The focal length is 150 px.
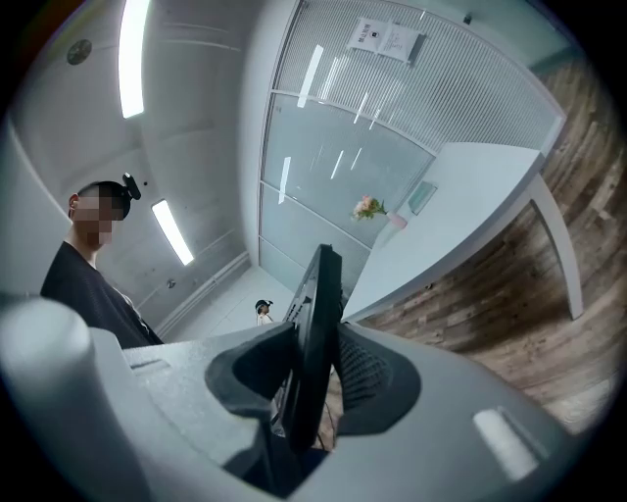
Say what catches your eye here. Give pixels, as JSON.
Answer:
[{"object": "desk", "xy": [460, 197]}]

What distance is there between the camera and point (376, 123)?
91.2 cm

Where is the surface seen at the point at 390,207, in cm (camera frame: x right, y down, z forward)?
(71.7, -39.2, 127.2)

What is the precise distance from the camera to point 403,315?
144.2 centimetres

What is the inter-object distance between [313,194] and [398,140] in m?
1.004

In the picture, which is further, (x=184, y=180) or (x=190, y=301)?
(x=190, y=301)

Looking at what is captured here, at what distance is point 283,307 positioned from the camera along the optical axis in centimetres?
326.7

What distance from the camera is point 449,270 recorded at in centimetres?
33.2

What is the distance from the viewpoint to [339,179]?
1378 mm

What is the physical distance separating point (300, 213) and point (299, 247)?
626mm

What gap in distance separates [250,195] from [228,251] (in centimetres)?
194.3

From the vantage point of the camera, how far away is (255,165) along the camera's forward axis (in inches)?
70.15

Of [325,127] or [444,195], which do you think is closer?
[444,195]

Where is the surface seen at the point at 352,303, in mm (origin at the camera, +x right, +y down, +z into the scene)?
(229, 324, 841)

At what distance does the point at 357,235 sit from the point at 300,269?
54.32 inches

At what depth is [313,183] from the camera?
1.554 m

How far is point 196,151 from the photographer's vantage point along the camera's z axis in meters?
1.797
